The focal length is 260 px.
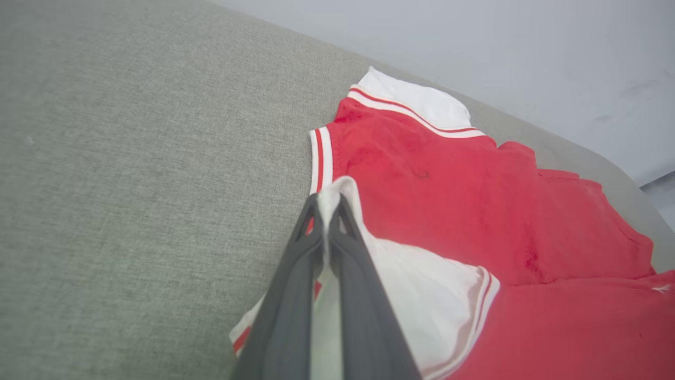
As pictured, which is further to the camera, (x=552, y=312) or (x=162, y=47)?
(x=162, y=47)

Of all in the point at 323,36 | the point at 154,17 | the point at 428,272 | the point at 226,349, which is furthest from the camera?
the point at 323,36

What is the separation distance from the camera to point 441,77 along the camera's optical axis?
0.557m

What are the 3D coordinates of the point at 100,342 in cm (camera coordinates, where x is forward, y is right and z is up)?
(10.4, -10.0, -6.9)

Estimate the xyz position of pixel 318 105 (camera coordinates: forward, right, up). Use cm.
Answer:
(24.0, -1.5, 7.0)

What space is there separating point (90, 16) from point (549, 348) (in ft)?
1.483

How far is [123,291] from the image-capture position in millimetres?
117

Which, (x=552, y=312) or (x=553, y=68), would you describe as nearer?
(x=552, y=312)

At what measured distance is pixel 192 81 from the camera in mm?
206

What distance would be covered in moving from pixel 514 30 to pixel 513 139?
0.283 meters

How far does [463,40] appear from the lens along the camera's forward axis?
1.626 feet

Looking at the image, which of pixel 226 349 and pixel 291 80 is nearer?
pixel 226 349

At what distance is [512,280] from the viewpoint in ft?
0.635

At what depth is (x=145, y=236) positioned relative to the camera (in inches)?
5.20

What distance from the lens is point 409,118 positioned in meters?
0.251

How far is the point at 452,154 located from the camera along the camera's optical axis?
250 mm

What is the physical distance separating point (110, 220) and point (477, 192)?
0.269 metres

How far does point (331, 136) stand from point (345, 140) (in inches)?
0.47

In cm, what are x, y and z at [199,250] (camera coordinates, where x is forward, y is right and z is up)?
(13.7, -7.3, -3.7)

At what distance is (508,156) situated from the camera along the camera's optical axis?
0.260 m

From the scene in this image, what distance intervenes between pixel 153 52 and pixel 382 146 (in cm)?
20.9

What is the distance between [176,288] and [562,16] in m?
0.698

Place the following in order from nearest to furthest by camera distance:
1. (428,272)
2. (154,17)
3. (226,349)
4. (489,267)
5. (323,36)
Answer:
1. (226,349)
2. (428,272)
3. (489,267)
4. (154,17)
5. (323,36)
